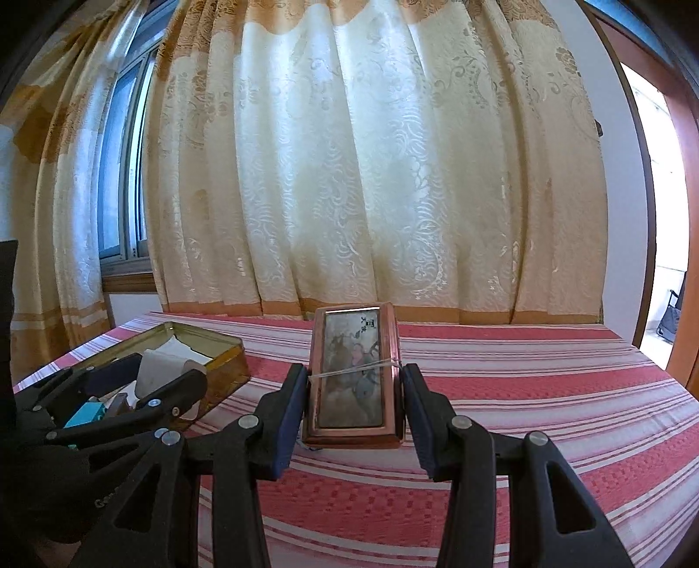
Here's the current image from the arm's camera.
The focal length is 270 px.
Prompt: From this vantage point, how far off is the spot at (532, 306)?
A) 441 mm
B) 286 mm
Response: A)

Prompt: From this vantage point, how far off is the spot at (344, 145)?
A) 406 mm
B) 861 mm
Response: A)

Prompt: From this vantage point, how far off is the spot at (365, 77)?
A) 195 mm
B) 371 mm
Response: B)

Prompt: From this vantage point, how far off is the spot at (306, 525)?
A) 134 mm
B) 287 mm
Response: A)

Prompt: From this vantage point, how far off is the spot at (402, 249)?
A) 864 mm
B) 464 mm
C) 1609 mm
Response: B)

Prompt: From this vantage point, how far off is the spot at (500, 182)?
A) 72 mm
B) 219 mm
C) 126 mm
D) 381 mm
Response: D)

Prompt: At what distance from the camera does the spot at (147, 291) appear?
A) 1146 mm
B) 659 mm
Response: B)

